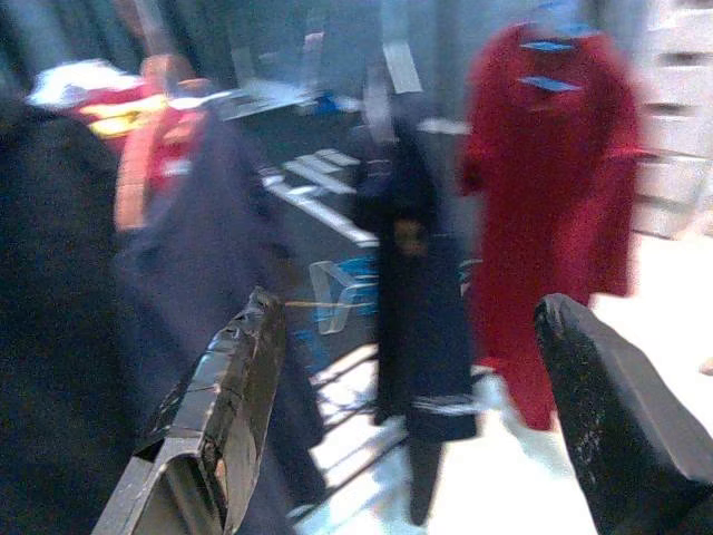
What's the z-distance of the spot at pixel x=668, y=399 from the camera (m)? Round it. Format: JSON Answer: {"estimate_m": 0.07}
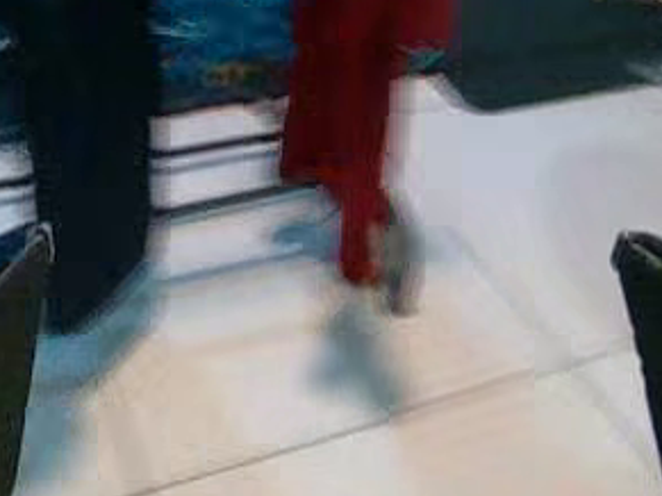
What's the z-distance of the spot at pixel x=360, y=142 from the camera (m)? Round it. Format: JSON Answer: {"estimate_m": 0.92}
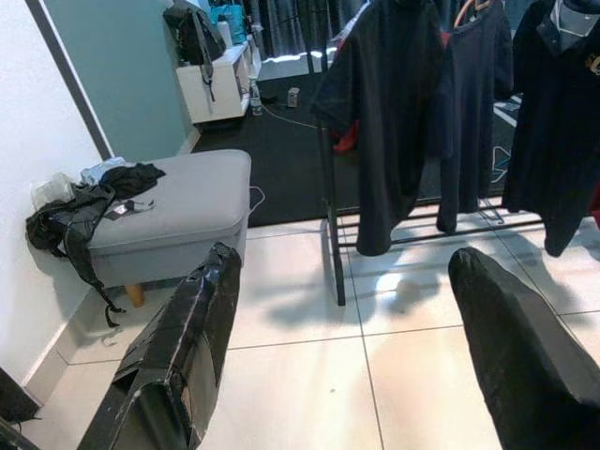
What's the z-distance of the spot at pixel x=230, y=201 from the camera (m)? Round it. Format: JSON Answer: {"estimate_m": 1.03}
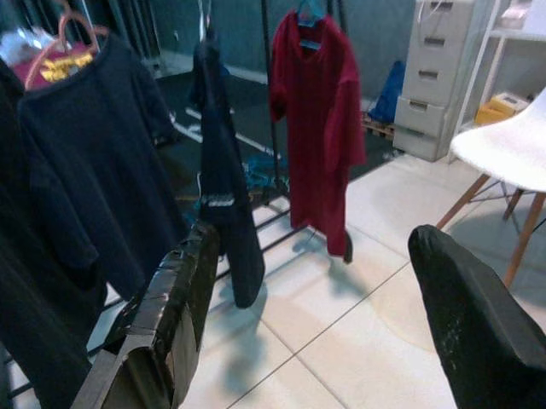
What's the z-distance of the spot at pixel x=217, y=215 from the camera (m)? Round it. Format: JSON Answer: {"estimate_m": 0.70}
